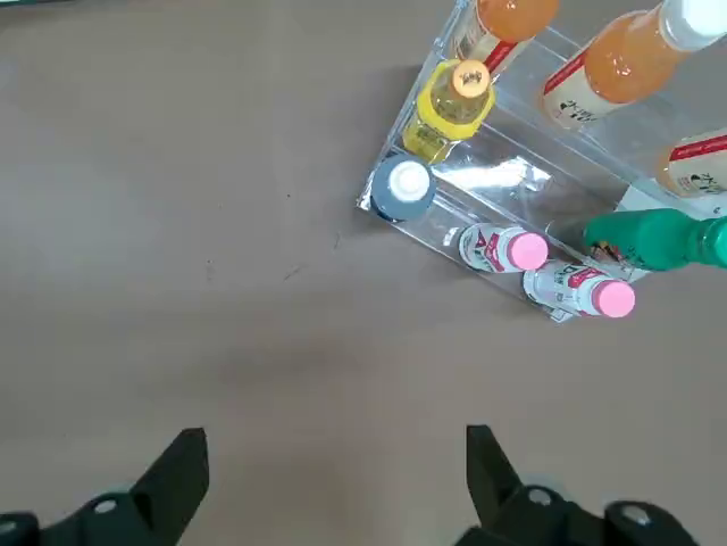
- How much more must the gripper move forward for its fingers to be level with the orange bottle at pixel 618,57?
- about 7.3 inches
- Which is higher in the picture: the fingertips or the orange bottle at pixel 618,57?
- the orange bottle at pixel 618,57
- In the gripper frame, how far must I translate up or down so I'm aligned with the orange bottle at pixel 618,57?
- 7.6 inches up
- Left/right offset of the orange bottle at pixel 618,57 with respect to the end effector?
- 7.6 inches right
